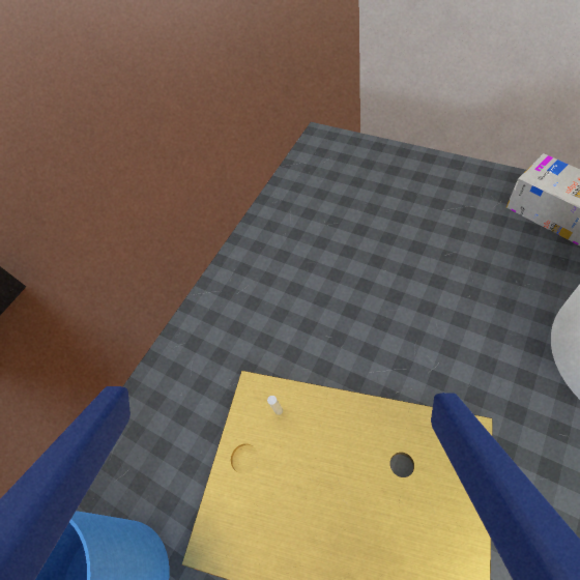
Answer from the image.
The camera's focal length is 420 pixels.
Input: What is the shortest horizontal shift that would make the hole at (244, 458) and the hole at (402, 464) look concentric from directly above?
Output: roughly 11.1 cm
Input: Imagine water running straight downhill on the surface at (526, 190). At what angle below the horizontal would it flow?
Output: roughly 90 degrees
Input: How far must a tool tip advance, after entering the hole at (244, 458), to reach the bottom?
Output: roughly 0.5 cm
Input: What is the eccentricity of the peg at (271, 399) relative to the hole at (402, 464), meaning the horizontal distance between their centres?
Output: roughly 9.5 cm
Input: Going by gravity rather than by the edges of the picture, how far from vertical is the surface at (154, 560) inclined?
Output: roughly 1 degree
